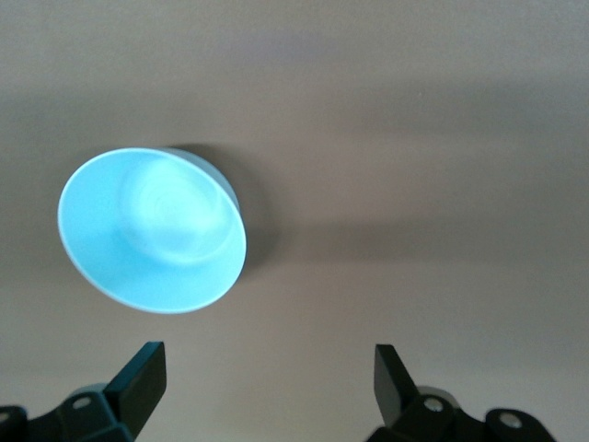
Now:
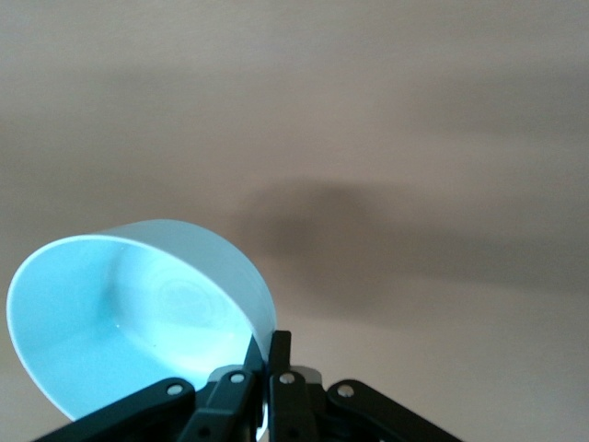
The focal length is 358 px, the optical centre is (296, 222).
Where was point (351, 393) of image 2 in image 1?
on the gripper
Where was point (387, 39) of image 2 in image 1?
[159, 26]
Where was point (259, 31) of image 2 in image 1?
[33, 19]
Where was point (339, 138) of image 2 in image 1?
[137, 123]
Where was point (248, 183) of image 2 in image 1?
[60, 176]
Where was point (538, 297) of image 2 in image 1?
[345, 254]
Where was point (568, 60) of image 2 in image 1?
[311, 43]
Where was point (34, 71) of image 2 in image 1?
out of view
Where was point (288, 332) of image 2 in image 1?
on the gripper
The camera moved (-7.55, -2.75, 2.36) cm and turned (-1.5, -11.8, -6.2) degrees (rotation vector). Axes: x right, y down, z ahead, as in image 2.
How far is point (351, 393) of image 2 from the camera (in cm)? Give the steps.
In image 1: it moves with the camera, so can't triangulate
Depth ≈ 10.7 cm
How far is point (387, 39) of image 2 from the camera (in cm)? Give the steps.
In image 1: (159, 26)
Lens distortion: small
Without the rotation = (159, 26) rotated by (1.5, 11.8, 6.2) degrees = (258, 14)
Disparity in x = 258 - 387 = -129 px
Pixels from centre = 258 - 296 = -38 px
Depth = (focal length * move right - pixels from centre * move ahead) / disparity = (358 * (-7.55) - (-38) * 2.36) / (-129) = (-2702.9 - (-89.68)) / (-129) = -2613.22 / (-129) = 20.3 cm
